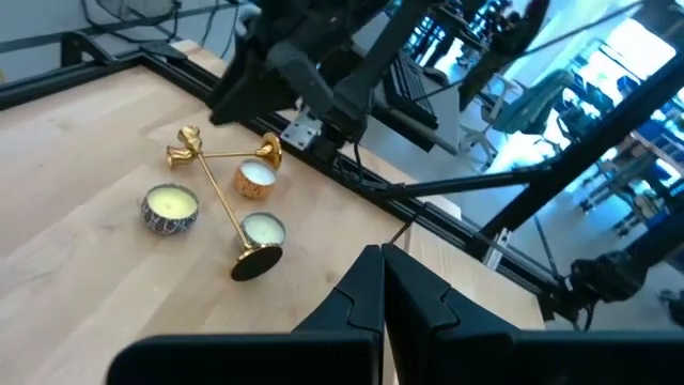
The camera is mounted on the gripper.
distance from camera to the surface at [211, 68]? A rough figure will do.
About 0.7 m.
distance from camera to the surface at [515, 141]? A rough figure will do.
About 4.4 m.
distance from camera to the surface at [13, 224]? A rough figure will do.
About 0.3 m.
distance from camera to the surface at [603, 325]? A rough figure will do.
About 2.6 m.
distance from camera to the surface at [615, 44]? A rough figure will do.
About 4.2 m.
